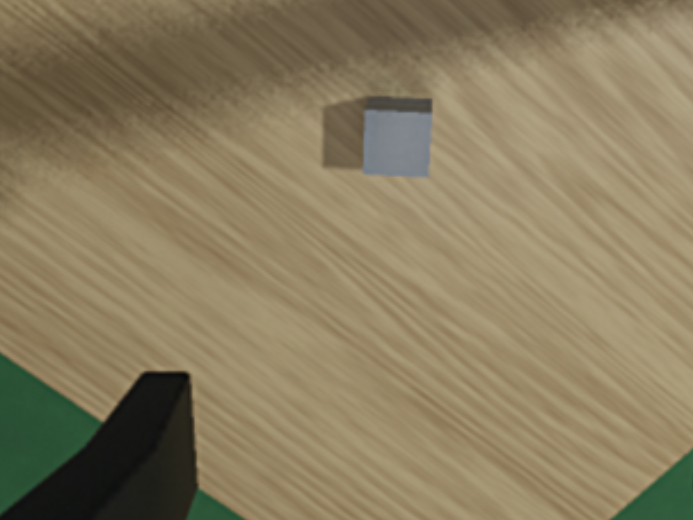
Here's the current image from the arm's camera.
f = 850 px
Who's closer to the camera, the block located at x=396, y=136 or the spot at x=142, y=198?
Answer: The block located at x=396, y=136
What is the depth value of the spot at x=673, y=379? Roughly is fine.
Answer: About 0.49 metres
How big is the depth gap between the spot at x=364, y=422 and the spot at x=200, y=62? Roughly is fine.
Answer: About 0.08 metres
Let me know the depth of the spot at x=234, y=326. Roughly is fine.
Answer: About 0.51 metres
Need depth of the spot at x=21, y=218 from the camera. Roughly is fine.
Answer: About 0.49 metres
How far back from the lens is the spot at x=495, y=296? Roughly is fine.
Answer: About 0.48 metres
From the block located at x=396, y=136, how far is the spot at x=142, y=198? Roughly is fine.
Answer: About 0.15 metres
